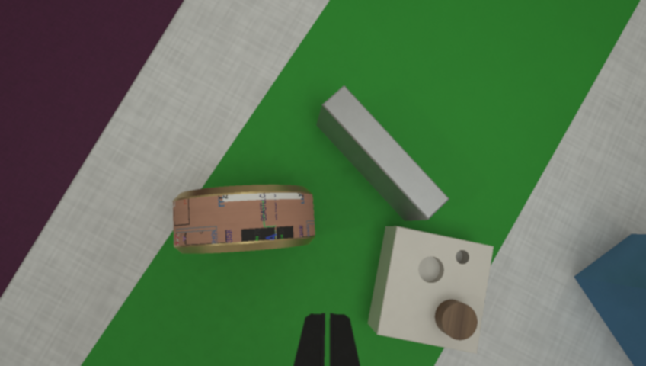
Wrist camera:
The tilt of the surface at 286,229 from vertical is 55 degrees.
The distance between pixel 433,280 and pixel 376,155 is 10 centimeters.
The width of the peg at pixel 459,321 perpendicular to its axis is 2 centimeters.
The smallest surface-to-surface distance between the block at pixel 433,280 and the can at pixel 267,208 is 5 centimeters.
